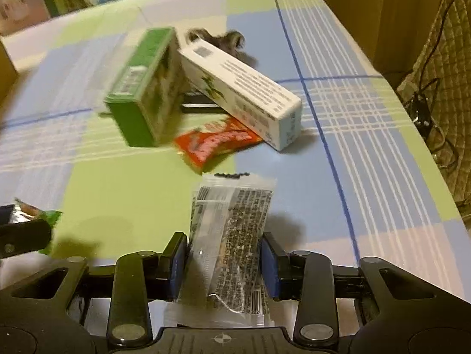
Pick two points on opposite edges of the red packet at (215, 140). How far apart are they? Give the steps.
True size ≈ 5.8 cm
Edges: (184, 156), (245, 126)
Size in the image = √((245 - 184)² + (156 - 126)²) = 68 px
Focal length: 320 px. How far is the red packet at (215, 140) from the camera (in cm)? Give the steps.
Depth = focal length · true size / size in the image = 320 · 5.8 / 68 = 27.3 cm
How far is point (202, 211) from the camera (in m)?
0.14
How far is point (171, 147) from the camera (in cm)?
27.7
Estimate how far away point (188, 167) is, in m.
0.26
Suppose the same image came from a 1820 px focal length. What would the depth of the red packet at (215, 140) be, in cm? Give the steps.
Depth = focal length · true size / size in the image = 1820 · 5.8 / 68 = 155.2 cm
